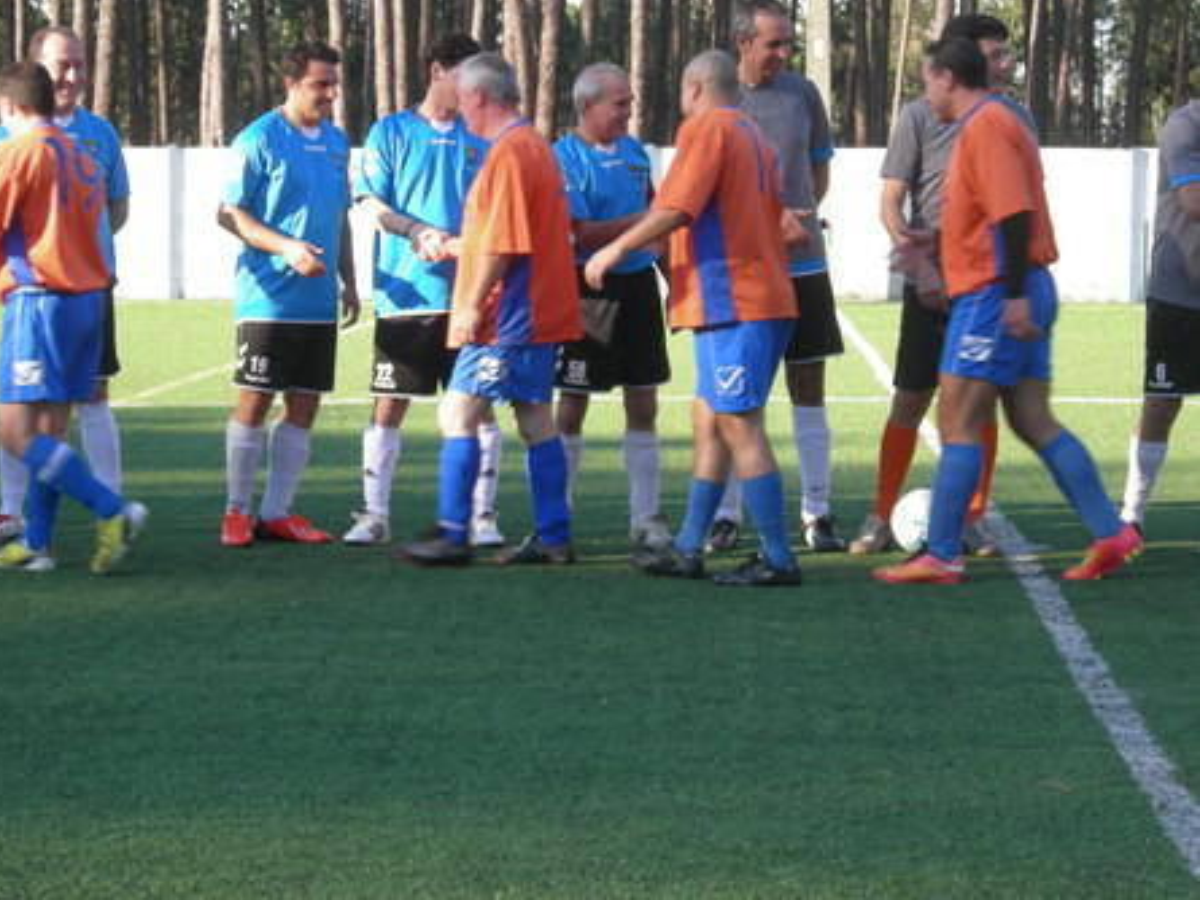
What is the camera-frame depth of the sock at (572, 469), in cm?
1296.5
